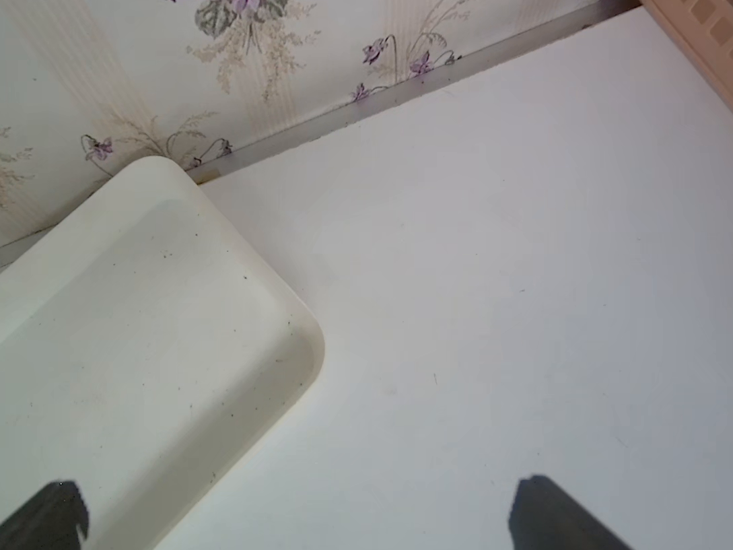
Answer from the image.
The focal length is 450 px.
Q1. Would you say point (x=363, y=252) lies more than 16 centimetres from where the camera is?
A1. Yes.

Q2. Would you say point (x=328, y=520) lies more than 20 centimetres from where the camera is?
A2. Yes.

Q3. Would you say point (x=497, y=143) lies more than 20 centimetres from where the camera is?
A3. Yes.

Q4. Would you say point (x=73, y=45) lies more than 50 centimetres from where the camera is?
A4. No.

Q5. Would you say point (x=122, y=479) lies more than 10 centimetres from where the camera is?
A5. Yes.

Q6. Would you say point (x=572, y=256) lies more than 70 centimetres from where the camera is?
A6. No.

